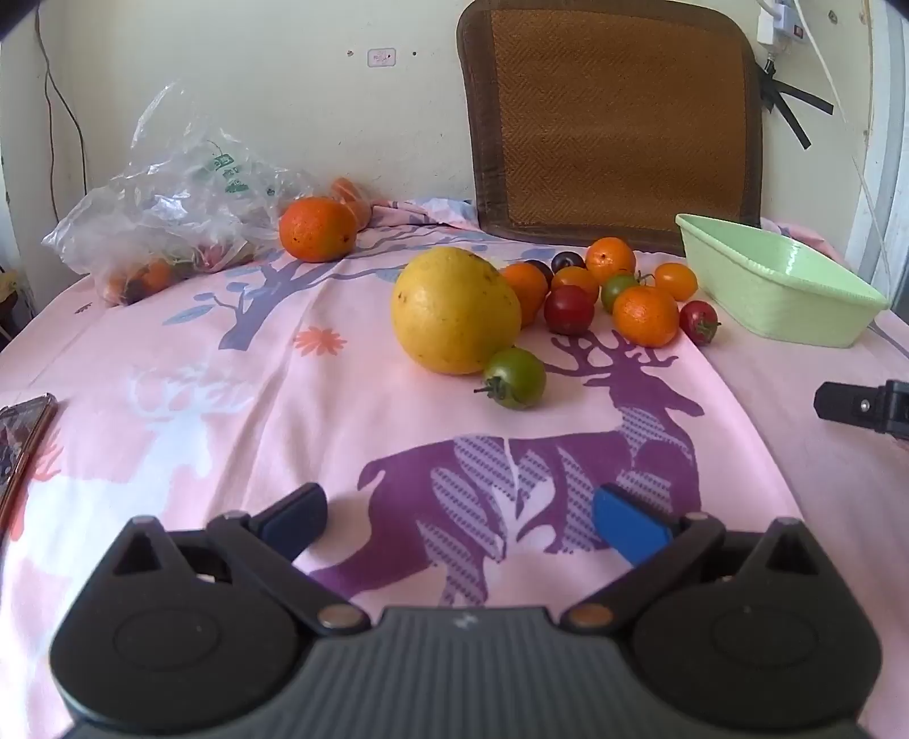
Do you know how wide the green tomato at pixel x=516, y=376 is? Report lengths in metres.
0.028m

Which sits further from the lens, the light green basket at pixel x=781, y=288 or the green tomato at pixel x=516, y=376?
I think the light green basket.

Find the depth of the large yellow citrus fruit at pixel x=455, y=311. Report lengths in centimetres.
18.5cm from the camera.

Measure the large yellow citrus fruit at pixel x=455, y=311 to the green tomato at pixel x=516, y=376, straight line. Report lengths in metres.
It's about 0.039m.

